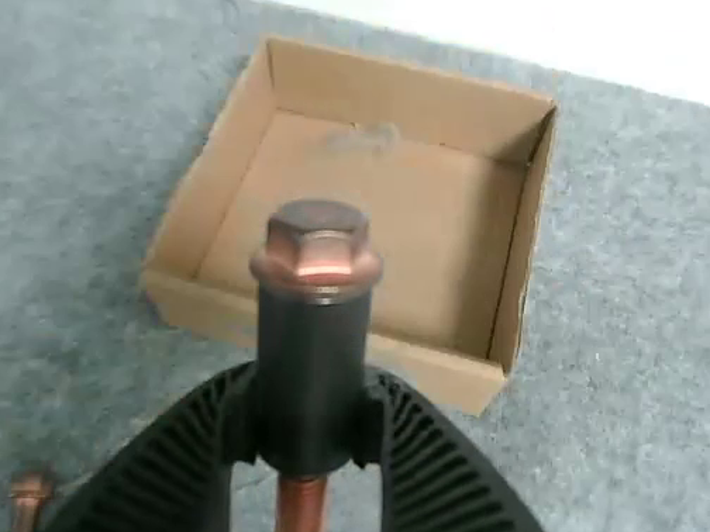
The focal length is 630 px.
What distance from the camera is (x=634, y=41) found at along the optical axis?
36.0 centimetres

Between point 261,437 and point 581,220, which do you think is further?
point 581,220

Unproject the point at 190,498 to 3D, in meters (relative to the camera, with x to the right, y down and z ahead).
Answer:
(-0.023, 0.032, 0.088)

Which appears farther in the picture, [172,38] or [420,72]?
[172,38]

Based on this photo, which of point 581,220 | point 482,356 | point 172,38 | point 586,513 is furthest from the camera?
point 172,38

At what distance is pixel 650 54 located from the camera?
1.190 ft

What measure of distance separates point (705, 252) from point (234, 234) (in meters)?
0.24

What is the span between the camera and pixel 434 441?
10.2cm

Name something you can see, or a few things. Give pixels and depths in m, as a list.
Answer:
- box (466, 144): 0.343 m

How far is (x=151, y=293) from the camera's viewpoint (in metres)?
0.27

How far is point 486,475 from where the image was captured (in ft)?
0.31

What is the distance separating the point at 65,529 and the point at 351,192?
0.27 m

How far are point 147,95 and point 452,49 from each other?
7.40 inches

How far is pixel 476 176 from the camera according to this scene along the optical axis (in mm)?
344

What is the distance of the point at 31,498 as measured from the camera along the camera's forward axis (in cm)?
25.2

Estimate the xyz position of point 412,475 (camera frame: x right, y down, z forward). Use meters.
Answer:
(0.009, 0.031, 0.096)

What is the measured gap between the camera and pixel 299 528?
12.6cm

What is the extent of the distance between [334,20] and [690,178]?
231 millimetres
